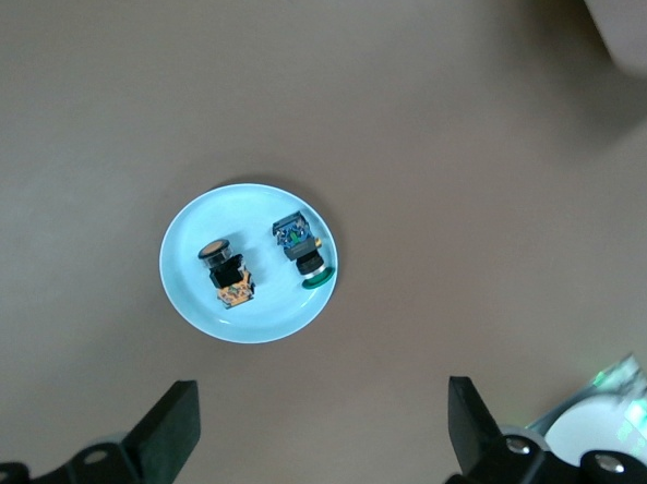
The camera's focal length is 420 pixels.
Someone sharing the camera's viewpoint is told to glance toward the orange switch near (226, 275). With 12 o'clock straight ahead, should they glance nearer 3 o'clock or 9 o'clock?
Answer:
9 o'clock.
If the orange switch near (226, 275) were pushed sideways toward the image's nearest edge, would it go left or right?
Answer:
Left.
